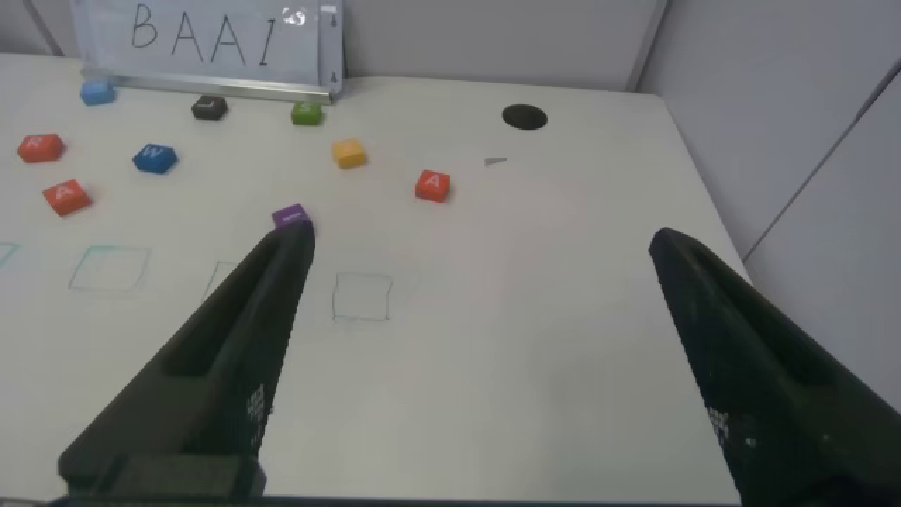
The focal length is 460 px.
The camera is 32.9 cm above the work surface.
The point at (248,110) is 0.0 cm above the work surface.
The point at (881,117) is 15.7 cm above the work surface.
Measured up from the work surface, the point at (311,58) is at 5.0 cm.
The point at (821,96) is 14.1 cm above the work surface.
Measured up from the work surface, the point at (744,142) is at 5.9 cm.
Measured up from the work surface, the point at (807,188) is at 8.2 cm.
